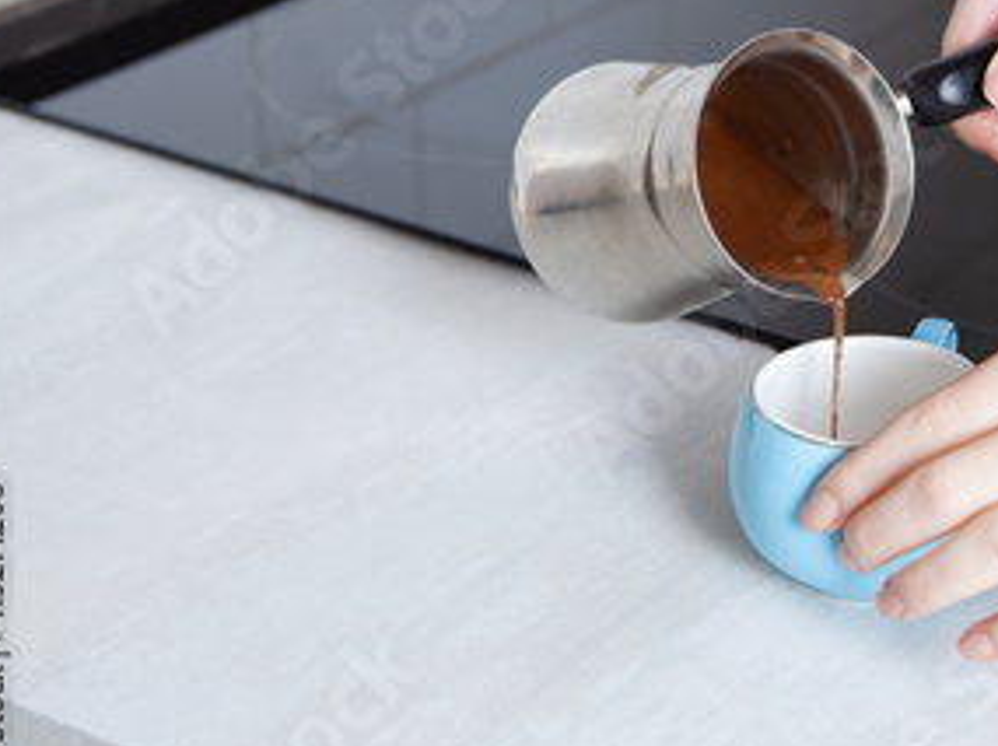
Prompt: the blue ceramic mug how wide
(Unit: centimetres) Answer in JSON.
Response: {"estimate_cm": 8.3}

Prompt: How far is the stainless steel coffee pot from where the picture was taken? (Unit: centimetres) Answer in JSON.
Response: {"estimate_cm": 98.3}

